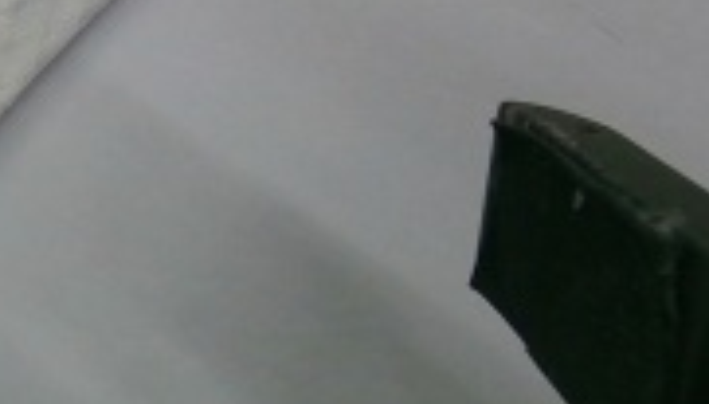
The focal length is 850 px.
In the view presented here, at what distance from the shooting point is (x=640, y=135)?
0.540 ft

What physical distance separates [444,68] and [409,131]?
1.5 cm

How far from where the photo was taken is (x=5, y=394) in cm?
13.4

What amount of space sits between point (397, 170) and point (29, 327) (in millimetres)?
70

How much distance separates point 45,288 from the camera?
14.1 cm

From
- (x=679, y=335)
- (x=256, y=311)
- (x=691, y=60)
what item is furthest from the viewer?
(x=691, y=60)

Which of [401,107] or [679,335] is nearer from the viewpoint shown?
[679,335]

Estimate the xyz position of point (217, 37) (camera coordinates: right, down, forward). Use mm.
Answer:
(-26, -32, 161)

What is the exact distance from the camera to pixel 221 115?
15.6cm

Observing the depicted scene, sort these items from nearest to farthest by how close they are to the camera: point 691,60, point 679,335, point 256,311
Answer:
point 679,335
point 256,311
point 691,60

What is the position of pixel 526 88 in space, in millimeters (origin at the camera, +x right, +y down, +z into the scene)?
(30, -21, 165)

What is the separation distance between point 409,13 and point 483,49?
0.050 ft

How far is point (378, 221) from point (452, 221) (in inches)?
0.50

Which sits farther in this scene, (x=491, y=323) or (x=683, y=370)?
(x=491, y=323)

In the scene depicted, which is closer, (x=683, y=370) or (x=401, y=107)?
(x=683, y=370)

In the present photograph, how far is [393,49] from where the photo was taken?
6.47 inches

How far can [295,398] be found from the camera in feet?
0.46

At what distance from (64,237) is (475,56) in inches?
3.26

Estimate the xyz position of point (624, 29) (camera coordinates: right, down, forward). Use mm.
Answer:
(49, -33, 171)

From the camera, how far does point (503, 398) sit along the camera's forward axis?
0.15 meters

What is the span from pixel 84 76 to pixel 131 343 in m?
0.05

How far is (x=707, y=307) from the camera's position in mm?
77

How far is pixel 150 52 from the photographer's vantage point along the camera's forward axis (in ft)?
0.52
